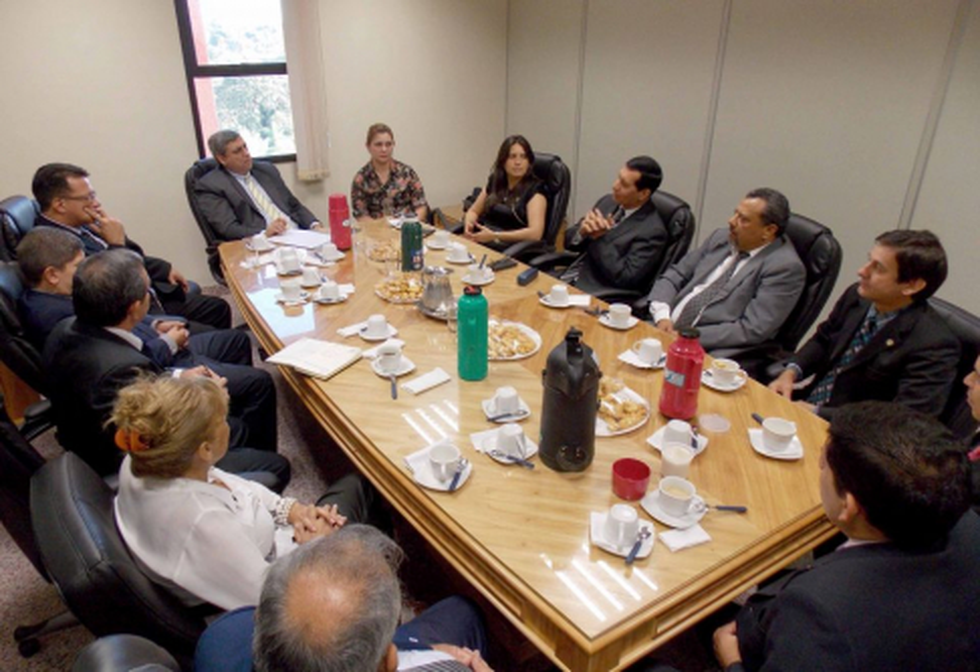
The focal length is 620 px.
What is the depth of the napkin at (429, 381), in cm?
182.8
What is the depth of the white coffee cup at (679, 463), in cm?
141.5
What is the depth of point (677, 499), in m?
1.326
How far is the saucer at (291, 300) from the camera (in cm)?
243.4
